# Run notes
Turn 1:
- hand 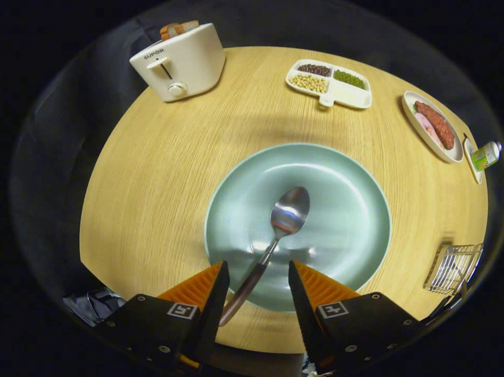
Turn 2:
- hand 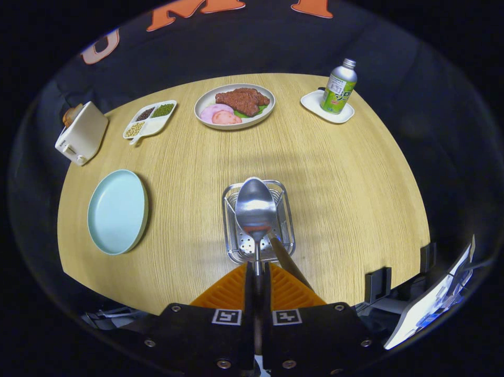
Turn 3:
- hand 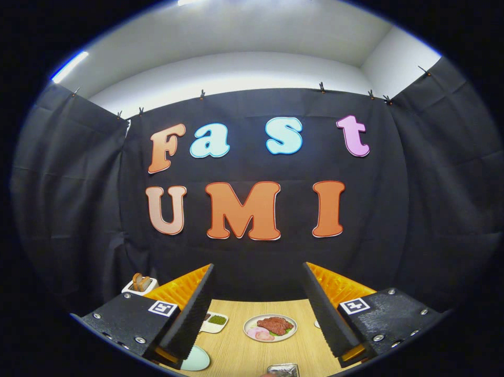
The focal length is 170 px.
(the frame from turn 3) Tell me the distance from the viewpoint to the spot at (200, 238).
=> 83.4 centimeters
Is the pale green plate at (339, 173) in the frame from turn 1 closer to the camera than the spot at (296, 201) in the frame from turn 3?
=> yes
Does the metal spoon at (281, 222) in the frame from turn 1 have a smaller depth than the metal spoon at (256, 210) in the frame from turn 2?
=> no
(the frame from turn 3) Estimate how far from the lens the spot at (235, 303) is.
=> 68.0 centimeters
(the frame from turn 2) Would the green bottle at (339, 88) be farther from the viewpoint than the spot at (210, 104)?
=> no
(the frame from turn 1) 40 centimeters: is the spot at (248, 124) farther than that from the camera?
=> no
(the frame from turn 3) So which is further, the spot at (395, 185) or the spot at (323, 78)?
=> the spot at (323, 78)
